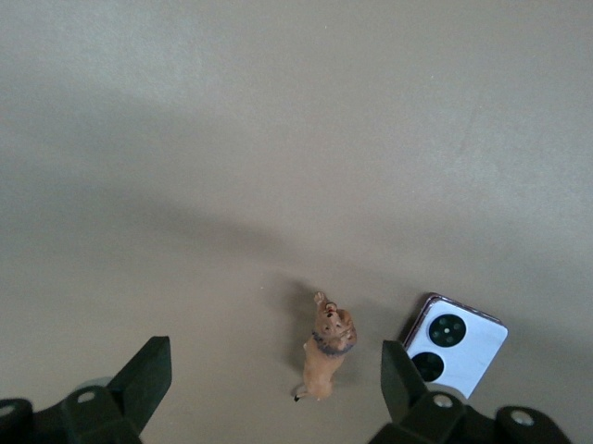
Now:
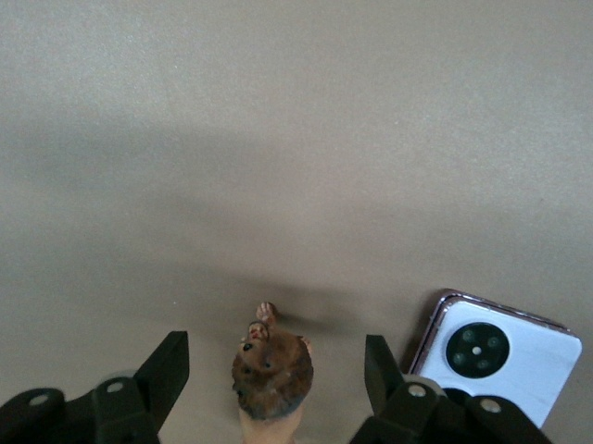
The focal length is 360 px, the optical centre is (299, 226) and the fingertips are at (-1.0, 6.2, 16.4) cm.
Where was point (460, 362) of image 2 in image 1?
[436, 336]
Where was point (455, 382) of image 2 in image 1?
[432, 348]
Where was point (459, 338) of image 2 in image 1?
[437, 322]
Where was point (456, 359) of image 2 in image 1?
[434, 334]
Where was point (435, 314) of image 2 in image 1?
[424, 307]
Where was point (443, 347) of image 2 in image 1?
[427, 327]
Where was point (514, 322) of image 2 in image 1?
[470, 315]
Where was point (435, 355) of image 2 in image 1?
[422, 331]
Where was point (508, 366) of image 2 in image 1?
[464, 341]
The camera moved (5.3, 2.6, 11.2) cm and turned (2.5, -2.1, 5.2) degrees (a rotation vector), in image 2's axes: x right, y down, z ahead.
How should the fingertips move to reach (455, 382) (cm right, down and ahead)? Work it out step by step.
Match in image 1: (432, 348)
Lens distortion: small
Without the rotation = (432, 348) rotated by (-2.5, 2.1, -5.2) degrees = (461, 354)
Shift in y = 354 - 382 = -28 px
Pixels from centre = 354 - 226 = 128 px
Depth = (focal length × move down - pixels from centre × move ahead) / shift = (360 × 2.6 - 128 × 11.2) / (-28) = (936 - 1433.6) / (-28) = -497.6 / (-28) = 17.8 cm
Right of the camera = (x - centre x) × depth / focal length = (455 - 299) × 17.8 / 360 = 7.7 cm
Down from the camera = (y - centre y) × depth / focal length = (382 - 226) × 17.8 / 360 = 7.7 cm
Offset = (right, down, depth) - fingertips = (7.7, 7.7, 17.8) - (-1.0, 6.2, 16.4) = (8.7, 1.5, 1.4) cm
Would the fingertips close on that exact spot? no
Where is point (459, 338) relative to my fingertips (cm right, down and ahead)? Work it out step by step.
Match in image 1: (437, 322)
Lens distortion: small
Without the rotation = (437, 322) rotated by (-2.5, 2.1, -5.2) degrees = (463, 327)
Shift in y = 327 - 338 = -11 px
Pixels from centre = 327 - 226 = 101 px
Depth = (focal length × move down - pixels from centre × move ahead) / shift = (360 × 2.6 - 101 × 11.2) / (-11) = (936 - 1131.2) / (-11) = -195.2 / (-11) = 17.7 cm
Right of the camera = (x - centre x) × depth / focal length = (459 - 299) × 17.7 / 360 = 7.9 cm
Down from the camera = (y - centre y) × depth / focal length = (338 - 226) × 17.7 / 360 = 5.5 cm
Offset = (right, down, depth) - fingertips = (7.9, 5.5, 17.7) - (-1.0, 6.2, 16.4) = (8.9, -0.7, 1.3) cm
Would the fingertips close on that exact spot? no
